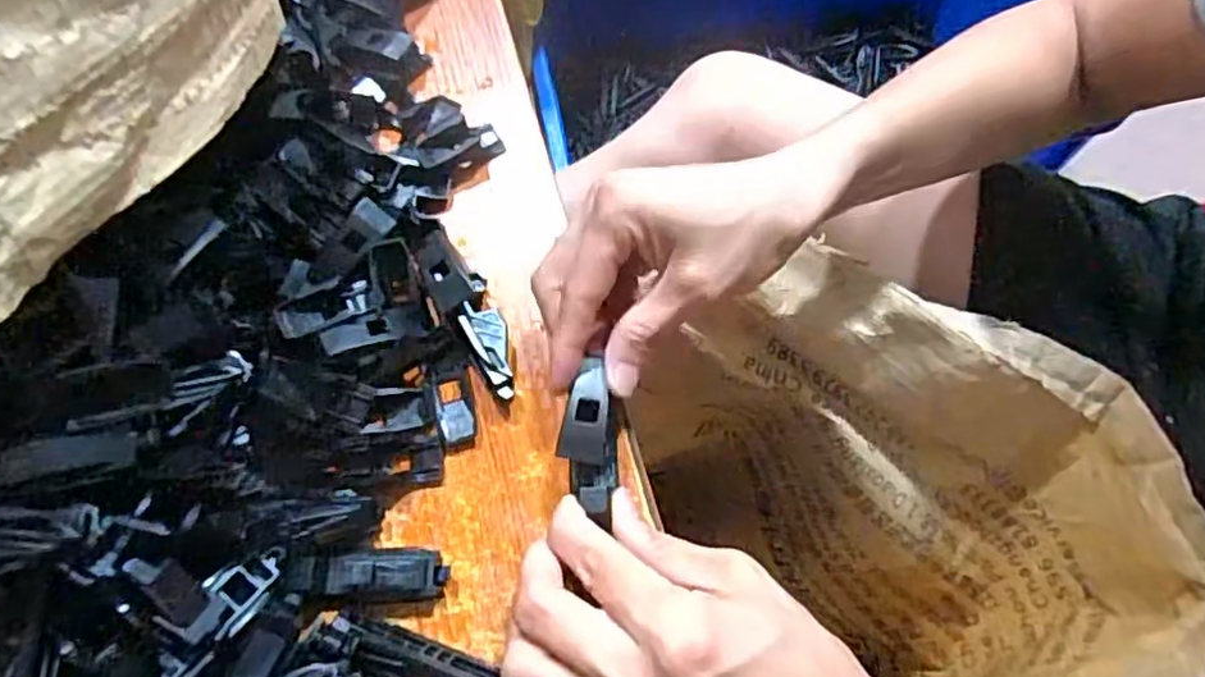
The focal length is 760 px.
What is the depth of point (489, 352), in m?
0.31
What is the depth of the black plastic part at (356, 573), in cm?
27.7
